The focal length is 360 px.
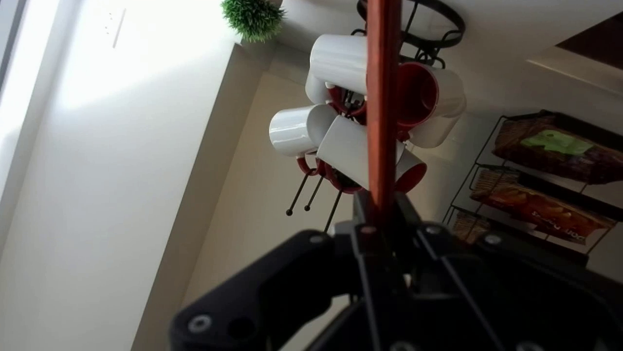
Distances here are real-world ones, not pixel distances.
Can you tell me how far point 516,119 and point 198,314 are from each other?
1.106 metres

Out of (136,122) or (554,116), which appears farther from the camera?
(136,122)

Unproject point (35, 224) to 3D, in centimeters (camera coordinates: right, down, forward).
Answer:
(-83.8, 14.1, 107.4)

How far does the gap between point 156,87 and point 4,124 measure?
44.0 centimetres

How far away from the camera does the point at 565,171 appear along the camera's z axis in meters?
1.075

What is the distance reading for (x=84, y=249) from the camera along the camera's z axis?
3.477 feet

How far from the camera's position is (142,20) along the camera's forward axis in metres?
0.975

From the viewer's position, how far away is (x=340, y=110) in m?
0.610

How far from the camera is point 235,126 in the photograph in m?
1.216

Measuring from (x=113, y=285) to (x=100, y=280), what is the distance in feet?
0.146

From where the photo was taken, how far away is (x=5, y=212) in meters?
1.049

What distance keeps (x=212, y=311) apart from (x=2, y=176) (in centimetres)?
125.8

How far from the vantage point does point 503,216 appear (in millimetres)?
1102

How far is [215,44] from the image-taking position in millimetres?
957

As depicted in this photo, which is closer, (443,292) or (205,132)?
(443,292)

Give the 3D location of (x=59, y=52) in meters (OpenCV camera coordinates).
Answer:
(-0.723, -0.353, 1.015)

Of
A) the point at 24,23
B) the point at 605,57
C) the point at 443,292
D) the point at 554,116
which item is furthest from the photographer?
the point at 24,23

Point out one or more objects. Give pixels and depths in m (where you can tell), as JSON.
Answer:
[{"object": "wire rack", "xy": [540, 195]}, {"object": "stick", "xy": [382, 107], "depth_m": 0.138}]
